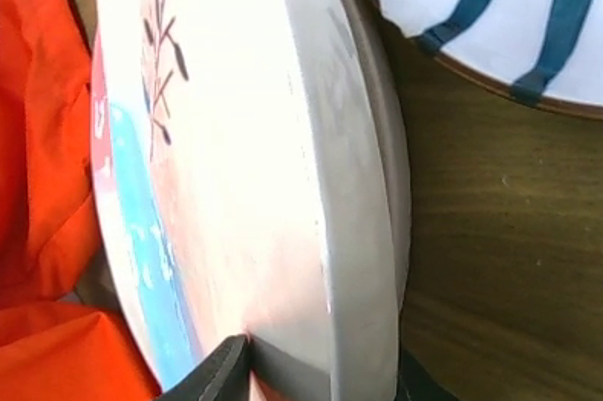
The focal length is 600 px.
fingertip plane to the plate at x=247, y=175 (m) = 0.02
the plate at x=247, y=175 lateral side = left
